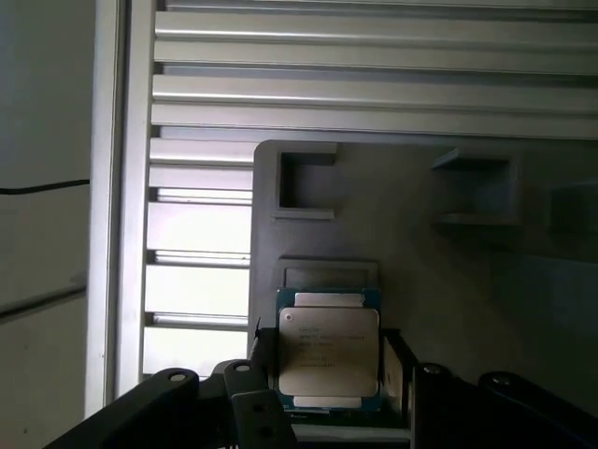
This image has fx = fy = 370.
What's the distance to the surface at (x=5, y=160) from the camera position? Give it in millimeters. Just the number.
1075
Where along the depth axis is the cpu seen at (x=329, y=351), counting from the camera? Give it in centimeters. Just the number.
16
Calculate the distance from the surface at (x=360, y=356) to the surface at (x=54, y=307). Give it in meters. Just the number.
1.19
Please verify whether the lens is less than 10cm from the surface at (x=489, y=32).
no
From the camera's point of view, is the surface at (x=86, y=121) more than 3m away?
no
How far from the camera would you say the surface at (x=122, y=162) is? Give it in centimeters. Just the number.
24
